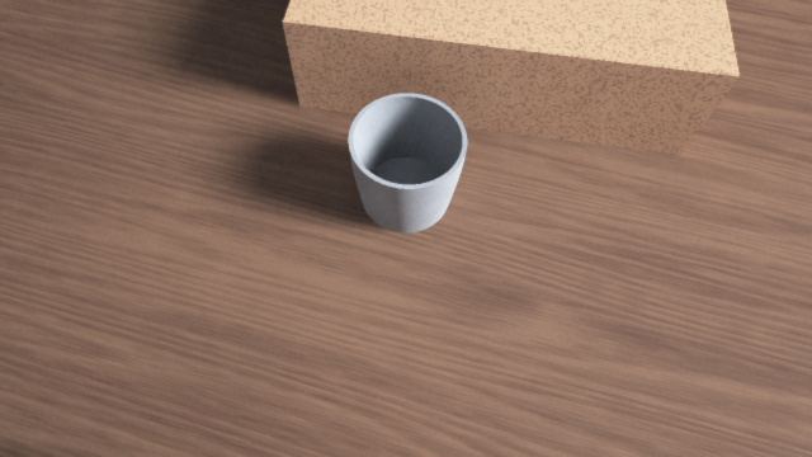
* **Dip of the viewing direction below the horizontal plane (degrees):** 62
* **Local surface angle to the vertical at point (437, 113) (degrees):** 2
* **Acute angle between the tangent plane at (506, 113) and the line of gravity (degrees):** 0
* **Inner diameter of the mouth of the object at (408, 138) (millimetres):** 45
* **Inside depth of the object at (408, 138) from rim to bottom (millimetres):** 40
